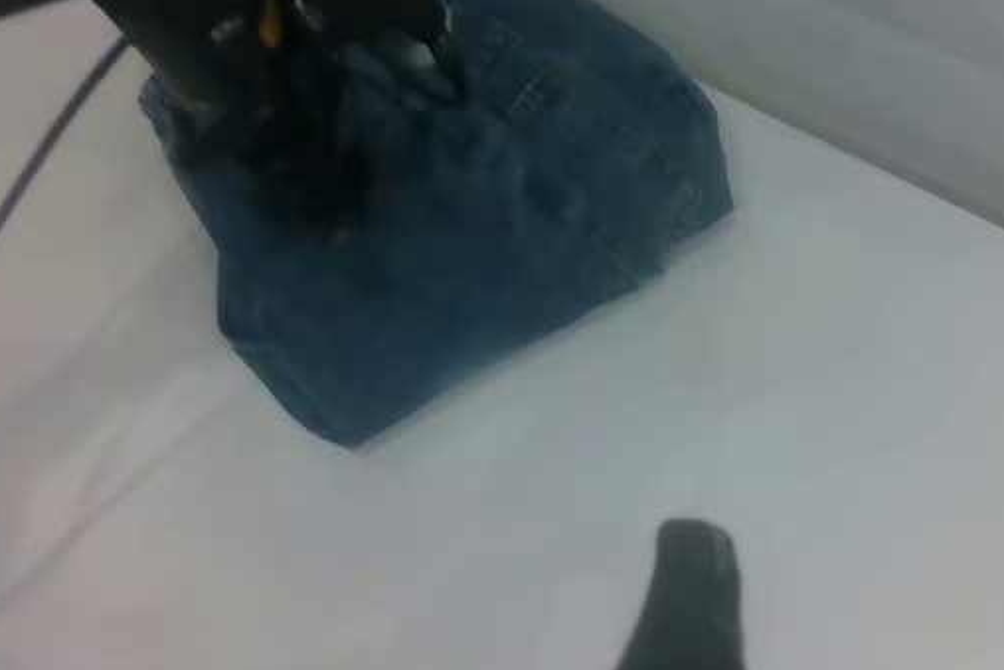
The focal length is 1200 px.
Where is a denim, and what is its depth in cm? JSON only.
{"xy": [524, 204], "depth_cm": 65.0}
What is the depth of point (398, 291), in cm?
63.5
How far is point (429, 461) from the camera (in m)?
0.64
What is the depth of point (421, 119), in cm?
66.8
